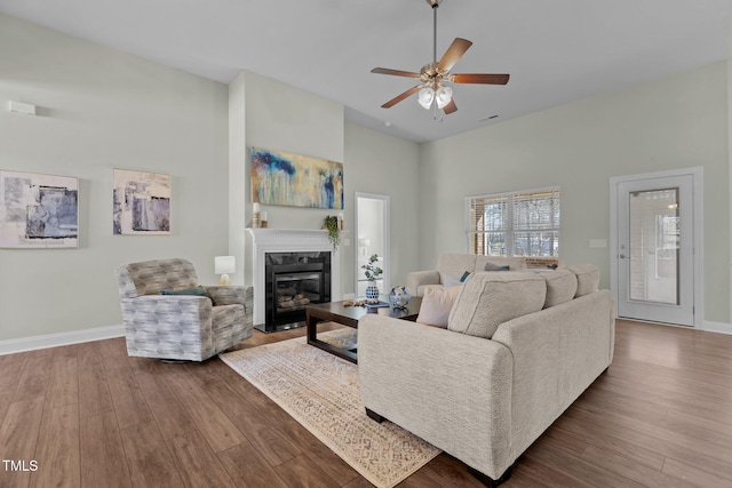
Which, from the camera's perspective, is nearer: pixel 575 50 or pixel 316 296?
pixel 575 50

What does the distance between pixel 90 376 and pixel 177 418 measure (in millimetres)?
1276

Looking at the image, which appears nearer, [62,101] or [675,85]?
[62,101]

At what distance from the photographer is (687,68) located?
422 centimetres

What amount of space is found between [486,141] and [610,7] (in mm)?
3233

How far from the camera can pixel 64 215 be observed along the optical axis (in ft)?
11.8

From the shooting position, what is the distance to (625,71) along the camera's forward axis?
14.0 ft

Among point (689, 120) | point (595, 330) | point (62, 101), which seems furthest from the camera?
point (689, 120)

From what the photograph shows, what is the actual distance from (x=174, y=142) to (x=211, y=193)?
2.49 ft

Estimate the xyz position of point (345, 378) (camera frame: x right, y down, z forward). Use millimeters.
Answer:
(-160, 1076, 2701)

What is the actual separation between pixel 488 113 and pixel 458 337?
201 inches

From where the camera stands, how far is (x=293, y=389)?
2.50m

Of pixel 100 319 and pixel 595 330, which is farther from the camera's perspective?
pixel 100 319

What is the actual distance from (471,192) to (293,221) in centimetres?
359

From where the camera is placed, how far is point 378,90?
486 centimetres

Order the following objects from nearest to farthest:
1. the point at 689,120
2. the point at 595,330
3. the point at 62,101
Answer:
the point at 595,330 < the point at 62,101 < the point at 689,120

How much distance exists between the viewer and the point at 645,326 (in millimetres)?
4418

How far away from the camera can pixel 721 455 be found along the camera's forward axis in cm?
172

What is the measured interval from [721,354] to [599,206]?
2392mm

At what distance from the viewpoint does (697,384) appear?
2588 mm

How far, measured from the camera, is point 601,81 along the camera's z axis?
4.55 metres

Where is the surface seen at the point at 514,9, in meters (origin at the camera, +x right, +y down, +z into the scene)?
(1.37, -2.16, 3.12)

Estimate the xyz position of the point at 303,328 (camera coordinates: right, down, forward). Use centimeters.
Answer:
(-80, 109, 436)
